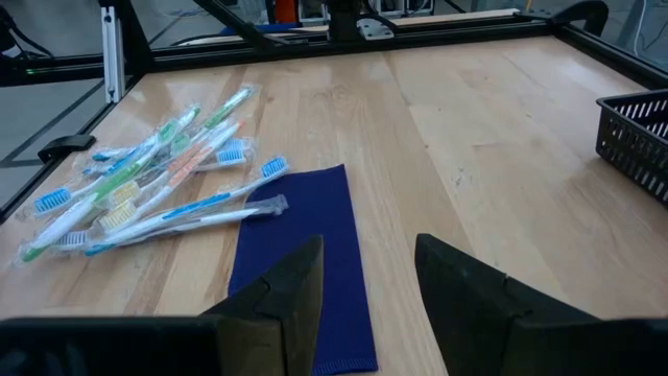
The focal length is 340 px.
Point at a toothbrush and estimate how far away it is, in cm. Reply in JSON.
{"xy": [275, 167], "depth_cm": 33.1}
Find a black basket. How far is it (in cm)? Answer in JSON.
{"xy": [631, 142], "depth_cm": 27.9}
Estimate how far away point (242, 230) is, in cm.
28.6
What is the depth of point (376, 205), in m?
0.300
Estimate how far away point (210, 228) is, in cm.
29.2
